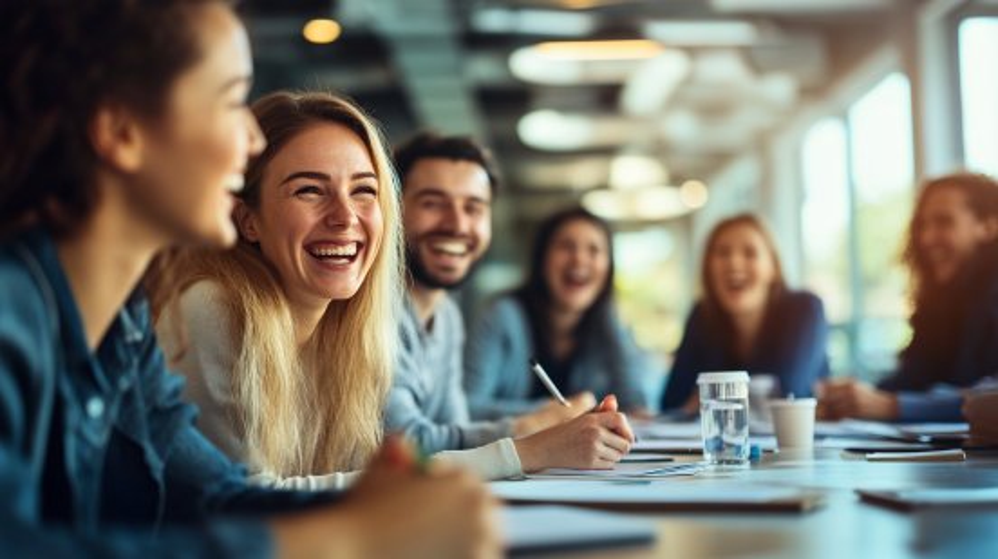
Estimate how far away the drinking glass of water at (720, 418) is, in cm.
196.2
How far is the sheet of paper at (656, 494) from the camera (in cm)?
139.4
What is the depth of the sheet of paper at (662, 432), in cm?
277.5
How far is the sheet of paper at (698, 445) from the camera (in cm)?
229.1
